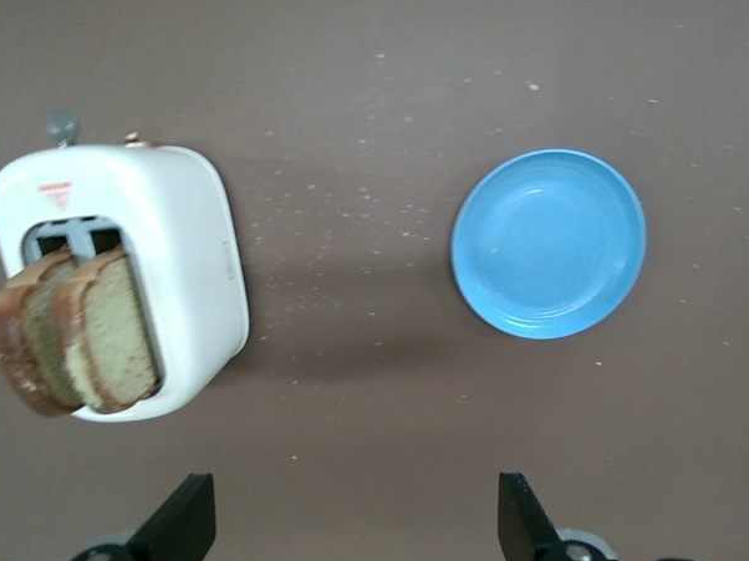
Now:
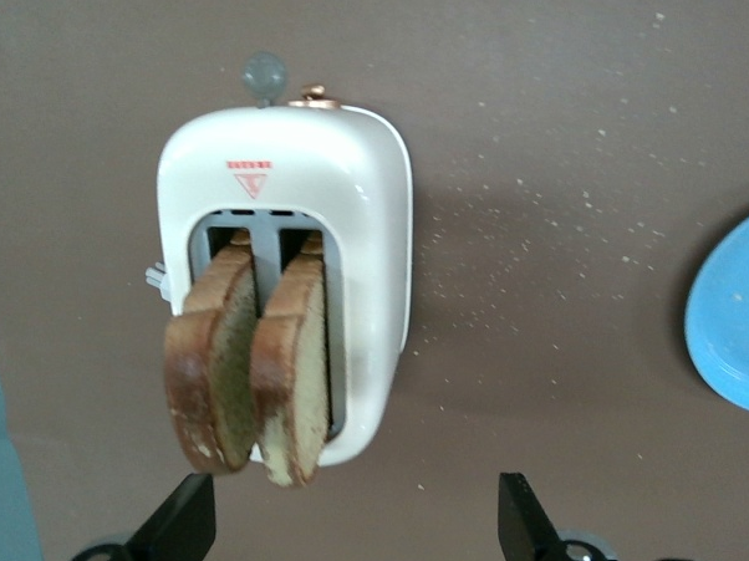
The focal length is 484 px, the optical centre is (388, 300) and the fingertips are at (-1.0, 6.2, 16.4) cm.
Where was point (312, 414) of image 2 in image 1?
[124, 360]
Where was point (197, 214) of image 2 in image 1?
[24, 228]
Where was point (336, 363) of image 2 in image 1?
[151, 329]
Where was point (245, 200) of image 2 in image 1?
[58, 213]
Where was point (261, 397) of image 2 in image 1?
[59, 334]
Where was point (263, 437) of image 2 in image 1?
[68, 365]
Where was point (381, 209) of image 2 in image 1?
[165, 208]
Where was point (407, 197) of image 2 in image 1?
[220, 208]
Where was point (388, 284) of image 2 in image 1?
[187, 265]
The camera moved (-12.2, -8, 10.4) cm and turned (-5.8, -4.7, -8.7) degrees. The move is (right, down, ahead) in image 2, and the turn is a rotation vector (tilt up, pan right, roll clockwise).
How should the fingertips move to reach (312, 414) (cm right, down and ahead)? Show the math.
In image 1: (124, 360)
Lens distortion: small
Corrected for the turn = (124, 360) rotated by (5.8, 4.7, 8.7) degrees = (172, 274)
Shift in x = 172 - 312 = -140 px
Pixels from centre = 172 - 388 = -216 px
Depth = (focal length * move right - pixels from centre * move ahead) / shift = (484 * (-12.2) - (-216) * 10.4) / (-140) = (-5904.8 - (-2246.4)) / (-140) = -3658.4 / (-140) = 26.1 cm
Right of the camera = (x - centre x) * depth / focal length = (312 - 388) * 26.1 / 484 = -4.1 cm
Down from the camera = (y - centre y) * depth / focal length = (414 - 300) * 26.1 / 484 = 6.1 cm
From the fingertips = (right, down, depth) - fingertips = (-4.1, 6.1, 26.1) - (-1.0, 6.2, 16.4) = (-3.1, -0.1, 9.7) cm
Would the fingertips close on that exact spot? no
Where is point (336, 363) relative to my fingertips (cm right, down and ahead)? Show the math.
In image 1: (151, 329)
Lens distortion: small
Corrected for the turn = (151, 329) rotated by (5.8, 4.7, 8.7) degrees = (200, 248)
Shift in x = 200 - 336 = -136 px
Pixels from centre = 200 - 388 = -188 px
Depth = (focal length * move right - pixels from centre * move ahead) / shift = (484 * (-12.2) - (-188) * 10.4) / (-136) = (-5904.8 - (-1955.2)) / (-136) = -3949.6 / (-136) = 29.0 cm
Right of the camera = (x - centre x) * depth / focal length = (336 - 388) * 29.0 / 484 = -3.1 cm
Down from the camera = (y - centre y) * depth / focal length = (363 - 300) * 29.0 / 484 = 3.8 cm
From the fingertips = (right, down, depth) - fingertips = (-3.1, 3.8, 29.0) - (-1.0, 6.2, 16.4) = (-2.1, -2.4, 12.6) cm
Would the fingertips close on that exact spot? no
